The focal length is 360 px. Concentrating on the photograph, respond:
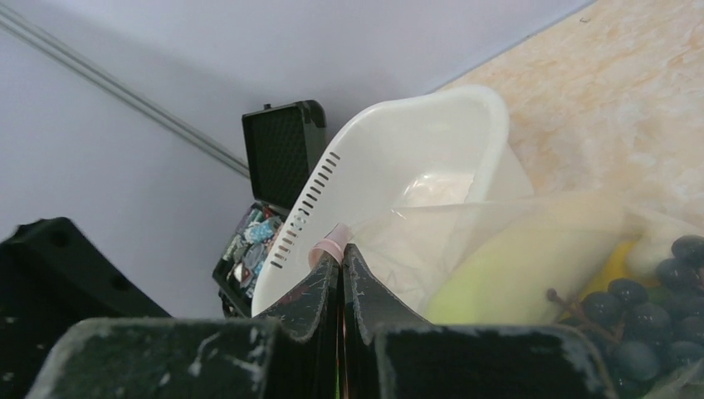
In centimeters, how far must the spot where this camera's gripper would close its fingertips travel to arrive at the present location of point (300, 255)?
44.8

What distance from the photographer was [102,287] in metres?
0.164

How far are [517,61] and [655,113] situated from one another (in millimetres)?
237

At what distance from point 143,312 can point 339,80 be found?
66.0 centimetres

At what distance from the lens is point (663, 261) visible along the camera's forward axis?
0.944 feet

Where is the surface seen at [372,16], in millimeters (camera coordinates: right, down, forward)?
(35, -323, 621)

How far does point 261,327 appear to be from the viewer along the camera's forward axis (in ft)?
0.114

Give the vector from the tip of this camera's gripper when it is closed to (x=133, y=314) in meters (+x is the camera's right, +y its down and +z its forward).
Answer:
(-0.098, 0.032, 0.016)

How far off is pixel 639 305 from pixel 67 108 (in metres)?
1.016

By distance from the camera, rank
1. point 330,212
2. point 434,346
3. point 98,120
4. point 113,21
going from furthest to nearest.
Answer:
point 98,120 → point 113,21 → point 330,212 → point 434,346

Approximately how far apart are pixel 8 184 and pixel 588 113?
96.4 cm

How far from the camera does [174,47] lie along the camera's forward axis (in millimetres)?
746

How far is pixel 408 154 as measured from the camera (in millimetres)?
544

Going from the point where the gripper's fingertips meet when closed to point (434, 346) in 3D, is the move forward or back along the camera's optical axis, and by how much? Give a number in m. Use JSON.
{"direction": "back", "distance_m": 0.117}

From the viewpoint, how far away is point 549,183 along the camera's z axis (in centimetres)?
42.0

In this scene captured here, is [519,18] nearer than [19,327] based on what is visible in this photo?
No

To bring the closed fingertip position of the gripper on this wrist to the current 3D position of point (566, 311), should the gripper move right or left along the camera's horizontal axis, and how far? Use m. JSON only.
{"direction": "right", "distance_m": 0.175}

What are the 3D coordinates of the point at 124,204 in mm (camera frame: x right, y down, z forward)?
(-512, 6, 799)

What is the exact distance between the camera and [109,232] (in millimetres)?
762

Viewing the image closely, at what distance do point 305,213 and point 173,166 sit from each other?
1.700 ft

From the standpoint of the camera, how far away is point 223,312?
2.647 ft

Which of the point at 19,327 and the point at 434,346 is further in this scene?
the point at 19,327

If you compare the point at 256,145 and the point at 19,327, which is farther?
the point at 256,145

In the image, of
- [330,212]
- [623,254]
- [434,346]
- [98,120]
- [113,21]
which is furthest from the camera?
[98,120]

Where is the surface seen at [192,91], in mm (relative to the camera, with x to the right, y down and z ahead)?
(-377, -259, 841)

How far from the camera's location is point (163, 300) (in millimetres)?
801

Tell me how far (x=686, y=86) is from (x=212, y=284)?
925 millimetres
